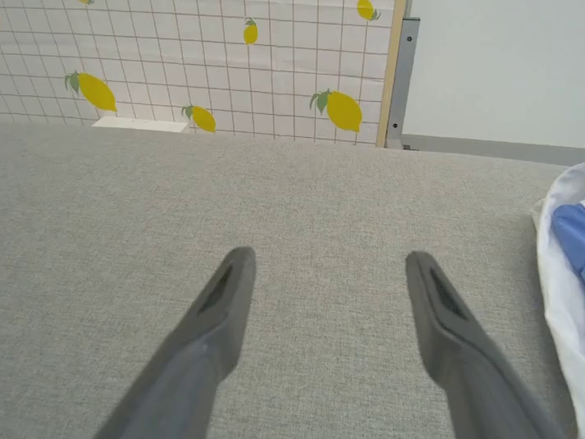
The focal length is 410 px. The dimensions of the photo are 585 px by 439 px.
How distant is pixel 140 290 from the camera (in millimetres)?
256

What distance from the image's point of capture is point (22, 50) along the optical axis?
96.0cm

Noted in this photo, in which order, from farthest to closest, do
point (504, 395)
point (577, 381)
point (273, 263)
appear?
point (273, 263) → point (577, 381) → point (504, 395)

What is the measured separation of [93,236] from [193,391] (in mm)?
260

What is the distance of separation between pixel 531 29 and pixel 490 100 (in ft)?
0.597

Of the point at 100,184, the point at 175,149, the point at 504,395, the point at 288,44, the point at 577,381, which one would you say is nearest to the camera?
the point at 504,395

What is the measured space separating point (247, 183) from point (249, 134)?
0.659m

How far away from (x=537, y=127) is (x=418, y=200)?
0.906 metres

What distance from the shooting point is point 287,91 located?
912mm

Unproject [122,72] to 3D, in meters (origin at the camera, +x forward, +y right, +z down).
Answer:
(0.953, -0.391, -0.339)

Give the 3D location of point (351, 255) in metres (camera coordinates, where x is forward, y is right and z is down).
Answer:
(0.282, 0.042, 0.026)

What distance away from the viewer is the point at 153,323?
9.34 inches

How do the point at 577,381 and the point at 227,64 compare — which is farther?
the point at 227,64

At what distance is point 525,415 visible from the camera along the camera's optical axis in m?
0.061

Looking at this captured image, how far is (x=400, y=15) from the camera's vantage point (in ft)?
2.563

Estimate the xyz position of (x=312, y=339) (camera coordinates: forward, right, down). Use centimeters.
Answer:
(22.9, 1.2, 6.8)

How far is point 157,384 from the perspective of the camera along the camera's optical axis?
67 mm

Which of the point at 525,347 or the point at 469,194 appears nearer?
the point at 525,347

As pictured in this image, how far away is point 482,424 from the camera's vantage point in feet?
0.206

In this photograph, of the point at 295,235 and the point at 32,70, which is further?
the point at 32,70

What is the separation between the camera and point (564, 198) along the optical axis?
0.912 ft

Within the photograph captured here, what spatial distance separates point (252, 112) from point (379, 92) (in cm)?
29.7

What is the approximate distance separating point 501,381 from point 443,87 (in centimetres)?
107.2
